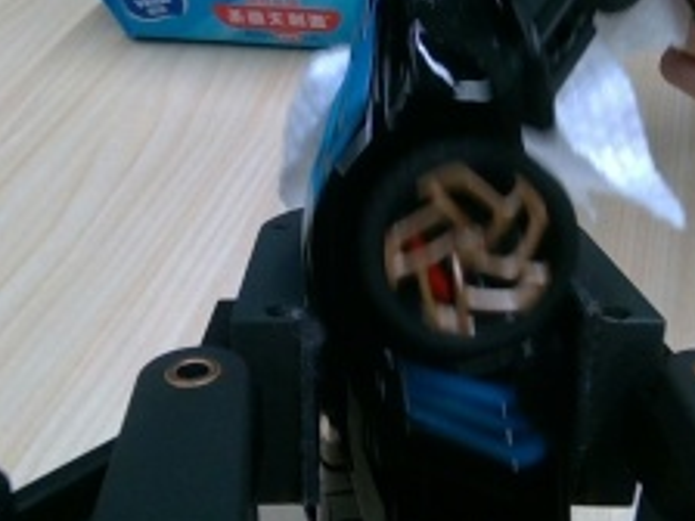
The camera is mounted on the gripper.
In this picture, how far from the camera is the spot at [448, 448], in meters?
About 0.075 meters from the camera.
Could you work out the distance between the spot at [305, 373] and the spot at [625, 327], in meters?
About 0.035 meters, straight-line.
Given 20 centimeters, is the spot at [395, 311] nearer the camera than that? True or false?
true
